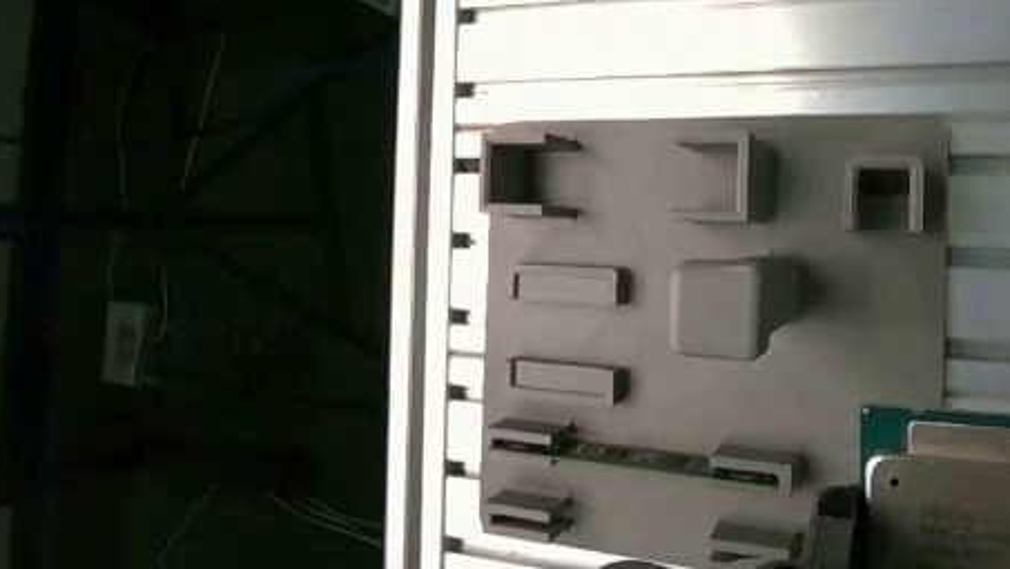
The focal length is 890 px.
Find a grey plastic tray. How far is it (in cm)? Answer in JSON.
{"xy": [707, 309], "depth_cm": 23.8}
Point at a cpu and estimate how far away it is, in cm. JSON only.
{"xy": [995, 534], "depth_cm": 15.3}
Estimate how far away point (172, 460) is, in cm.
155.7
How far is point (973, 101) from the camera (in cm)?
32.9
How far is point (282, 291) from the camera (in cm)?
147.5
